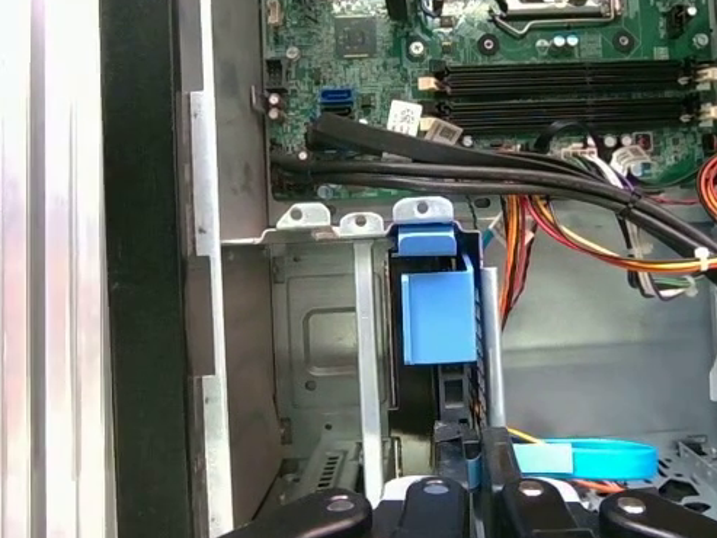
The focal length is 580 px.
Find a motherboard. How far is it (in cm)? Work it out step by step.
Position in the image: (458, 3)
Edges: (265, 21), (710, 24)
Size in pixels = sqrt((710 - 265)**2 + (24 - 21)**2) = 445 px
Actual size ~ 24.6 cm
Distance from the camera = focal length * actual size / size in pixels = 580 * 24.6 / 445 = 32.1 cm
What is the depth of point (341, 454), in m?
0.297
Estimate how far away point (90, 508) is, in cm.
31.5
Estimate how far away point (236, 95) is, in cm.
25.7
